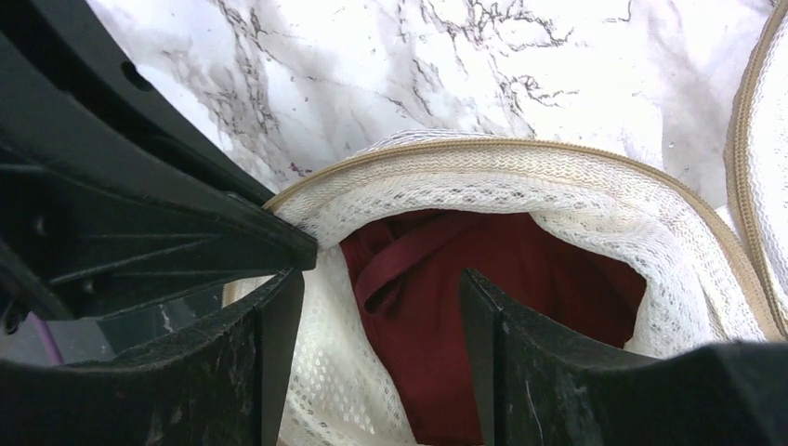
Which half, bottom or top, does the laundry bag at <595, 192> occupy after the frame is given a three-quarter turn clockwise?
top
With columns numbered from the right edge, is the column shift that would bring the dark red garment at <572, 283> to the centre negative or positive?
positive
